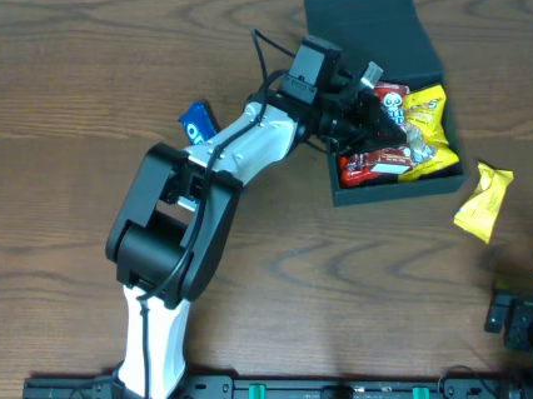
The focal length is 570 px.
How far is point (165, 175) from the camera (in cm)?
51.4
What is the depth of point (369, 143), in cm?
80.3
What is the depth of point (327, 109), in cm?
78.0
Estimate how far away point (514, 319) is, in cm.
69.4
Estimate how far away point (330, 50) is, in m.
0.735
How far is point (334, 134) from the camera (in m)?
0.798
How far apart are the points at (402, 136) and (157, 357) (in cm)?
45.9
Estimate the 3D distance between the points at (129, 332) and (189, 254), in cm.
15.3
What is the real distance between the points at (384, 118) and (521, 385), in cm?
39.5
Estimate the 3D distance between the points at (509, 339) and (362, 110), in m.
0.352
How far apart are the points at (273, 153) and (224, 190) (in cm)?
15.7
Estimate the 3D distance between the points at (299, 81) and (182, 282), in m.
0.328
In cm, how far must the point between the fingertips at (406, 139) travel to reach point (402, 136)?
1.2
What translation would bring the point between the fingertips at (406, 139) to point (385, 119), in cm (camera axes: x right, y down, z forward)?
-3.4, -2.8, -2.6
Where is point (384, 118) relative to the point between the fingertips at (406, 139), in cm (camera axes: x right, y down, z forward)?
-3.6, -2.9, -2.7
